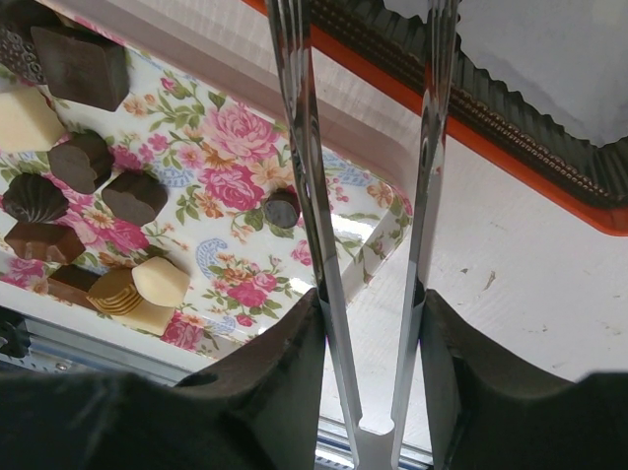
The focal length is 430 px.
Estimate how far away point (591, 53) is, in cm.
14.5
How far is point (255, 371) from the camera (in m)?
0.07
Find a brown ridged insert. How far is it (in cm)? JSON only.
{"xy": [613, 174], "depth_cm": 14.5}
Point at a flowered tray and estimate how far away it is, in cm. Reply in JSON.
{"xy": [184, 133], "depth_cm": 19.8}
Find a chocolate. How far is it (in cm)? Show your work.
Pixel: (83, 58)
Edges: (69, 99), (87, 31)
Apparent span = √((87 - 69)² + (99 - 31)²) = 70 px
Real span ≈ 2.9 cm
Depth = focal length × real span / apparent span = 430 × 2.9 / 70 = 17.8 cm
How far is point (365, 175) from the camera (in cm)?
20.2
